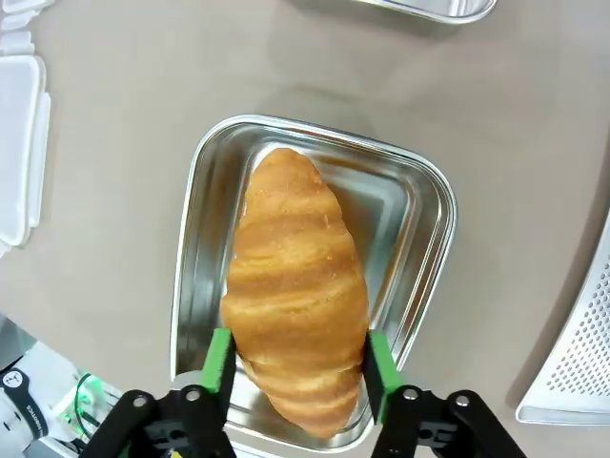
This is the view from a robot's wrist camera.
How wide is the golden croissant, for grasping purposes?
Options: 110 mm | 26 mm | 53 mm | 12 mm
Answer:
53 mm
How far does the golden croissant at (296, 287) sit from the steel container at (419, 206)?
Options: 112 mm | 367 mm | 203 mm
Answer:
112 mm
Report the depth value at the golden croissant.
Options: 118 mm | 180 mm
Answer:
118 mm
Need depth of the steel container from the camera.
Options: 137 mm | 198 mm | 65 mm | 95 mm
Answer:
198 mm
